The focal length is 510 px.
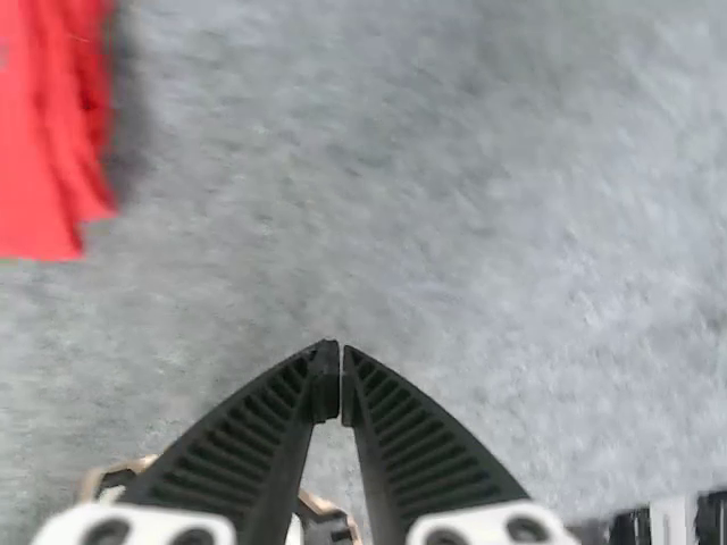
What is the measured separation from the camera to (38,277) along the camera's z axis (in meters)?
0.230

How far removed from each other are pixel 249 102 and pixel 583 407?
0.747 feet

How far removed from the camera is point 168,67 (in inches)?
8.51

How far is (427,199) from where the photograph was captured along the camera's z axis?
24.1 cm

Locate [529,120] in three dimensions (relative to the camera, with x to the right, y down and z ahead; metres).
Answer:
(0.072, -0.071, 0.239)

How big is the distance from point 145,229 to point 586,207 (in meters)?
0.207

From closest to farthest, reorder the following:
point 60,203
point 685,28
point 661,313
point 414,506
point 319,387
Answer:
1. point 414,506
2. point 319,387
3. point 60,203
4. point 685,28
5. point 661,313

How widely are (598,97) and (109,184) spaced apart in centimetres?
22.4

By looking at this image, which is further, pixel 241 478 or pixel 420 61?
pixel 420 61

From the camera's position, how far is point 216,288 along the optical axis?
23.9 cm

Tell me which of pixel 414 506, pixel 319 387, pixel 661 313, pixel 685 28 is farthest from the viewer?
pixel 661 313

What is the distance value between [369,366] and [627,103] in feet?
0.646

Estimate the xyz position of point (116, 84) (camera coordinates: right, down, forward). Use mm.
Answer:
(-108, -79, 215)

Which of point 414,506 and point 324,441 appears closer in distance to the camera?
point 414,506

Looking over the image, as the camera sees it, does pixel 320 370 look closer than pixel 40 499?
Yes

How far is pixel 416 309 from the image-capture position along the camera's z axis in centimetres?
25.3

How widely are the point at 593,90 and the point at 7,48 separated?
24.6cm

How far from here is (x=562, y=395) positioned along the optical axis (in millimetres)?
273

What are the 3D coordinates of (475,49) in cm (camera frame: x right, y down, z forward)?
(4.5, -10.0, 22.9)

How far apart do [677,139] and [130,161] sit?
254mm

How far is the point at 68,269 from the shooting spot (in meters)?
0.230

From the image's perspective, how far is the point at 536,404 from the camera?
0.895ft

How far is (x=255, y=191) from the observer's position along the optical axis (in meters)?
0.231
